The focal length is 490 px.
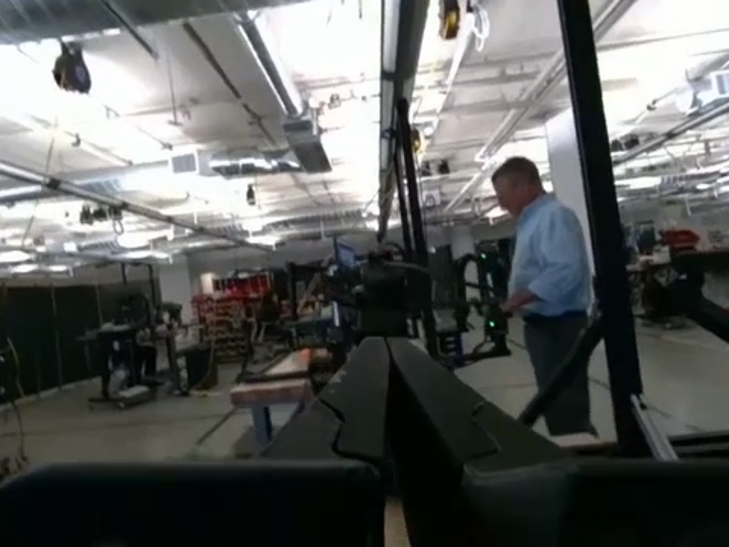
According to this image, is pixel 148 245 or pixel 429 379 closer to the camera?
pixel 429 379

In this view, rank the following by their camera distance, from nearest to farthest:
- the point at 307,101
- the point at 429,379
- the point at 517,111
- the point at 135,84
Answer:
the point at 429,379 → the point at 135,84 → the point at 307,101 → the point at 517,111

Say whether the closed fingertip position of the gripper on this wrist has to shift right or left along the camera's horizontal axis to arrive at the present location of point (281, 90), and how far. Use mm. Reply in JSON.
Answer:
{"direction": "left", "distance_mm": 677}

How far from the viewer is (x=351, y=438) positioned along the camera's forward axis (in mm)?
63

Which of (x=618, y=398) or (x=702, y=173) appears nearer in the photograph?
(x=618, y=398)

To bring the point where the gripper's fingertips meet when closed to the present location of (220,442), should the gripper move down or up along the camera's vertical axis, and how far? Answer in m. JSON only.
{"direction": "down", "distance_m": 1.268}

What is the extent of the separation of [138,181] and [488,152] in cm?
375.9

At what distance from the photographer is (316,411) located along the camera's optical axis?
7.1 centimetres

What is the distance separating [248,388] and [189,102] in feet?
10.821

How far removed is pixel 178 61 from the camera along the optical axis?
3.744 m

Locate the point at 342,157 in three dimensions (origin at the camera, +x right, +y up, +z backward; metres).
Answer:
(-0.250, 1.291, -5.481)

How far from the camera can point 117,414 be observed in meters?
4.720

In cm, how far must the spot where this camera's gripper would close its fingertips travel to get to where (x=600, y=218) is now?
75.6

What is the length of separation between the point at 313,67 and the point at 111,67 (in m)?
1.549

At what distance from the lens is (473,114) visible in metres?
5.099

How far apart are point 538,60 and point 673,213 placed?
2320 mm

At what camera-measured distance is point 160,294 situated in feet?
17.642

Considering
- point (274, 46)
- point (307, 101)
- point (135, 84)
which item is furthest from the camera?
point (307, 101)

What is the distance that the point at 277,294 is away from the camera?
17.508 feet

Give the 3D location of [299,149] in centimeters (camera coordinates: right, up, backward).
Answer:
(-66.1, 125.8, -499.9)

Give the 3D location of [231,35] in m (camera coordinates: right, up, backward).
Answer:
(-0.966, 1.723, -3.535)

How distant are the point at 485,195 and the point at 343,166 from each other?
1.592m

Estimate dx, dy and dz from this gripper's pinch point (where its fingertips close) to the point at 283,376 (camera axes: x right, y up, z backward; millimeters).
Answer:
(-345, -405, -1919)

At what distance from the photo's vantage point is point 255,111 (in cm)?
461.8

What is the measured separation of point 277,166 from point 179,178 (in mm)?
1071

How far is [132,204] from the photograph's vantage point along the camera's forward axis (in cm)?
531.6

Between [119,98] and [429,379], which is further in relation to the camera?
[119,98]
